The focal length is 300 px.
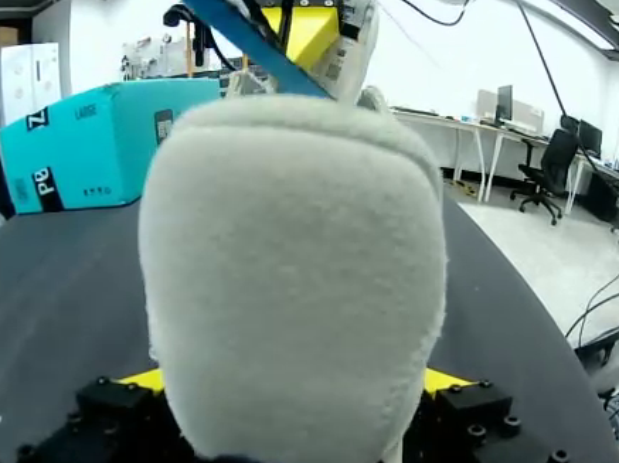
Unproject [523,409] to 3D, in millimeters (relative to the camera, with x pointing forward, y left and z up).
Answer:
(102, -111, -86)

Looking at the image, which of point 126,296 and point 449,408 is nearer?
point 449,408

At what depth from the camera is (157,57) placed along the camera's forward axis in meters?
2.634

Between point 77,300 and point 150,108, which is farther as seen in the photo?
point 150,108

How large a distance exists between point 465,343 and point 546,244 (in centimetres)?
253.7

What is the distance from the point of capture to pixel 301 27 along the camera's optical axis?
0.113 meters

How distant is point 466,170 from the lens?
311.1cm

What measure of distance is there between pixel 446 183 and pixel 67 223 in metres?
3.328

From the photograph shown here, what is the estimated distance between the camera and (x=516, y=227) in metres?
2.107

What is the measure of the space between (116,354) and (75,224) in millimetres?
249

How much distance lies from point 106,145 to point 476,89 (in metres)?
3.478

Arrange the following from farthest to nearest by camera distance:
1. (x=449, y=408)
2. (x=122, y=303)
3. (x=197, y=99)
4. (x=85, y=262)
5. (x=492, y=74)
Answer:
(x=492, y=74), (x=197, y=99), (x=85, y=262), (x=122, y=303), (x=449, y=408)

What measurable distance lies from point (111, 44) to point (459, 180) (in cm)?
443.9

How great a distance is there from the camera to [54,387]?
0.327 ft

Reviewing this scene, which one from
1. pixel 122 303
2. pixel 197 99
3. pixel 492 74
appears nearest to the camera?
pixel 122 303

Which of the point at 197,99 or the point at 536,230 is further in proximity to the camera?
the point at 536,230

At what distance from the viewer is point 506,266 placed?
0.727ft

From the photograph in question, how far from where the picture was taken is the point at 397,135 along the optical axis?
4.8 cm

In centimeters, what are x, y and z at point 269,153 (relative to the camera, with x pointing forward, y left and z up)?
(4.5, 0.6, 1.2)

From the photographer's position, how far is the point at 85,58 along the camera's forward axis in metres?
2.235

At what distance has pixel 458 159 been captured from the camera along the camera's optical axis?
9.945 feet

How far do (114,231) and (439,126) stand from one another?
10.832ft

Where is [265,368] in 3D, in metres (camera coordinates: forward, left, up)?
(0.050, 0.008, -0.025)
